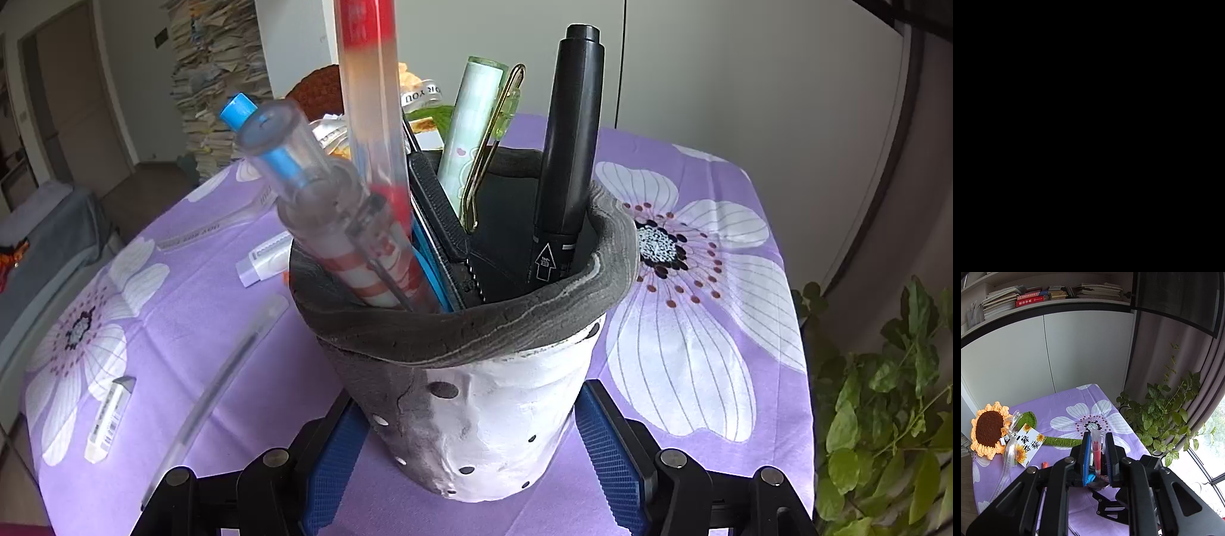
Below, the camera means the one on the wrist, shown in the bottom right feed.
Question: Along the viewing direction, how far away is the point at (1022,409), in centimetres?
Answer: 43.0

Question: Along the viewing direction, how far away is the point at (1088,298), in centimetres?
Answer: 45.7

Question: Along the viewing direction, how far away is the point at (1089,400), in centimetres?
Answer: 47.1

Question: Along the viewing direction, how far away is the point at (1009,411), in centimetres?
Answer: 41.1

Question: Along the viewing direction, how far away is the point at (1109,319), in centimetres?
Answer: 56.4

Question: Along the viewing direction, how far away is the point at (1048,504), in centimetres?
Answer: 4.2

